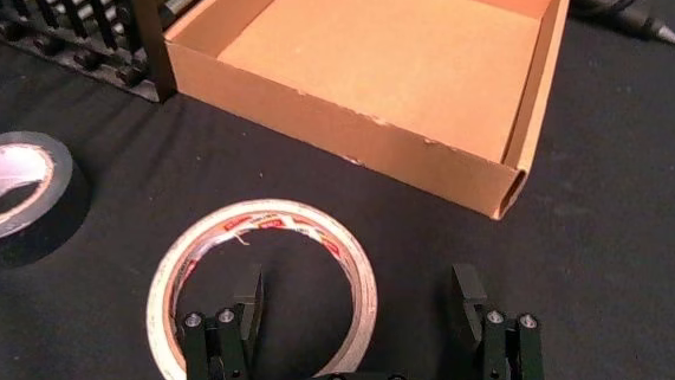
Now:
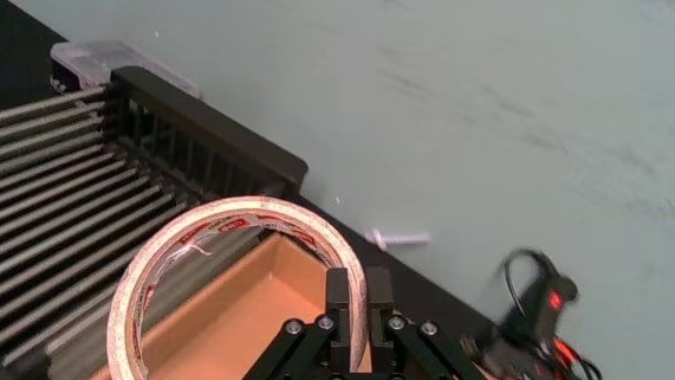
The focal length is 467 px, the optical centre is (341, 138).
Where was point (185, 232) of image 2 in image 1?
moved
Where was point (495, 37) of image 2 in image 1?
out of view
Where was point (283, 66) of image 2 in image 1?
out of view
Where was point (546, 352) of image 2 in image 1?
out of view
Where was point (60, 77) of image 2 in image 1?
out of view
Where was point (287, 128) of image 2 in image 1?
out of view
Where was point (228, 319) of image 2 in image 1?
out of view
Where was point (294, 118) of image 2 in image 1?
out of view
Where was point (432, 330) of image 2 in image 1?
on the gripper
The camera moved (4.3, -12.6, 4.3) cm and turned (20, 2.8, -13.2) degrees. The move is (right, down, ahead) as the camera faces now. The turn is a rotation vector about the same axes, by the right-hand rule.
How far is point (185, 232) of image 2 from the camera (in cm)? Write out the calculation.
In image 1: it moved, so can't triangulate
Depth ≈ 18.6 cm
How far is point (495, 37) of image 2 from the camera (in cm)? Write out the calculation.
In image 1: out of view, so can't triangulate
Depth ≈ 34.8 cm
